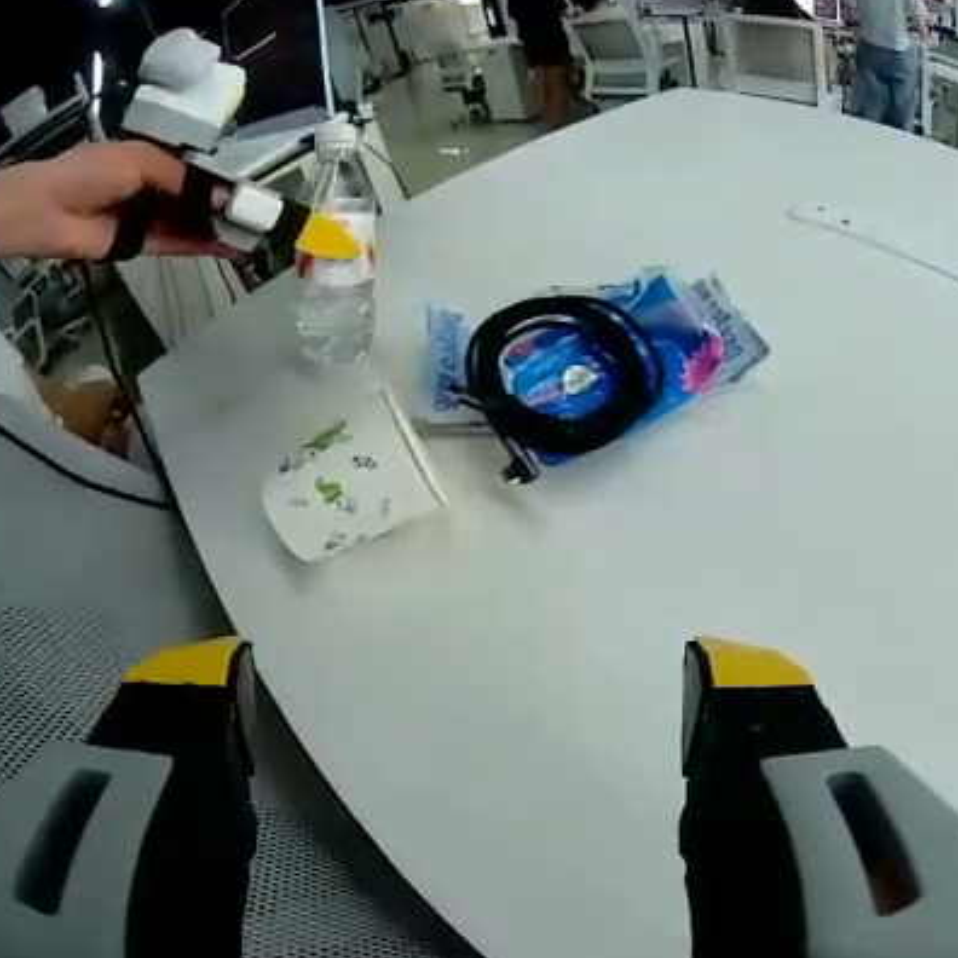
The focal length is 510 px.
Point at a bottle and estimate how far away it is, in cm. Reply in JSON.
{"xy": [337, 310], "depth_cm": 33.3}
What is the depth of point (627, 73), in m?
2.232
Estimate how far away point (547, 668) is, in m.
0.192
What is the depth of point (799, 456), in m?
0.225
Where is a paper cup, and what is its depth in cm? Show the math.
Position in the image: (359, 480)
Edges: (316, 433), (377, 535)
Apparent span = sqrt((377 - 316)^2 + (535 - 433)^2) = 119 px
Physical span ≈ 5.8 cm
Depth = focal length * physical span / apparent span = 510 * 5.8 / 119 = 24.9 cm
